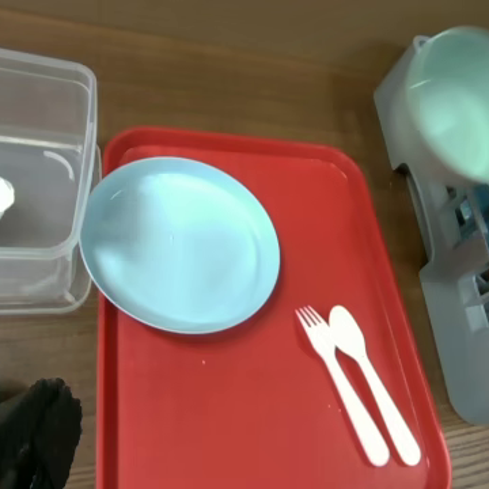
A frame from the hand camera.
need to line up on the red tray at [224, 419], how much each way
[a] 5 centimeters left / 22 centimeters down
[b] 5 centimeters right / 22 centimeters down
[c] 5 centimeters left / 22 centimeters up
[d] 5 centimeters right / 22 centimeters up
[a] 5 centimeters left / 22 centimeters down
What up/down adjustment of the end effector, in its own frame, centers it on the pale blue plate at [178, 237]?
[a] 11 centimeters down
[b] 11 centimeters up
[a] 11 centimeters down
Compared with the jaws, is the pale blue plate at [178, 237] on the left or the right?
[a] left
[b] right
[a] left
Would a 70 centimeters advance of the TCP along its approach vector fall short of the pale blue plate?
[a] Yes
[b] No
[b] No
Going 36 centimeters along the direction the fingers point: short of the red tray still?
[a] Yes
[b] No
[b] No
